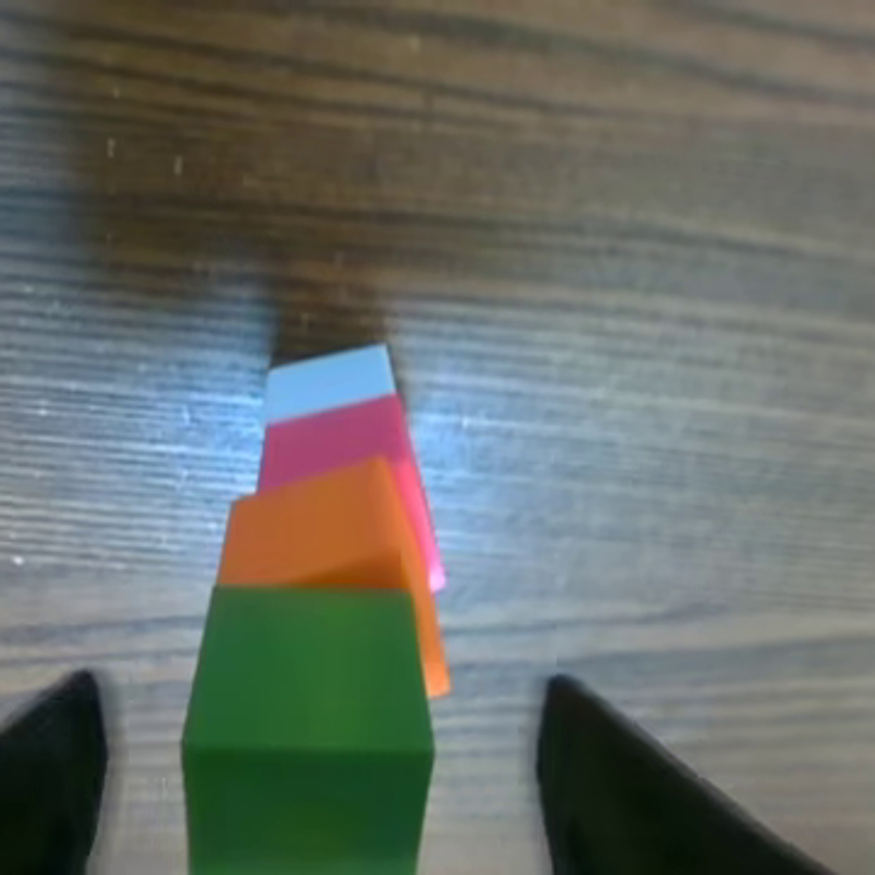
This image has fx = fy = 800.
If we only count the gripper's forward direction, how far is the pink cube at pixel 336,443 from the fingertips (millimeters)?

47 millimeters

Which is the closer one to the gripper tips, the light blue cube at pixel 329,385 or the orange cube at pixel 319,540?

the orange cube

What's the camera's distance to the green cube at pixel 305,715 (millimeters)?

82 millimeters

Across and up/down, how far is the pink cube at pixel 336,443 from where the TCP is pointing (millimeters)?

right 2 millimeters, then up 10 millimeters

